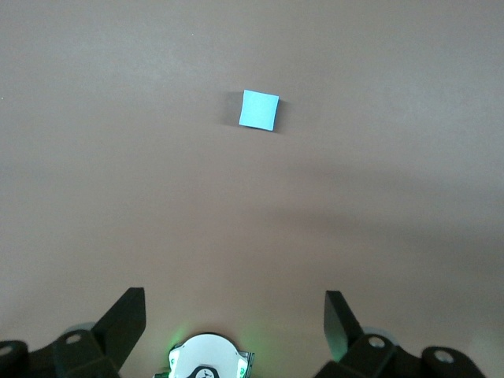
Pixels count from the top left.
- What's the grasp width for the blue block at (x=260, y=105), in centimeters? Roughly is fine. Digits only.
= 6
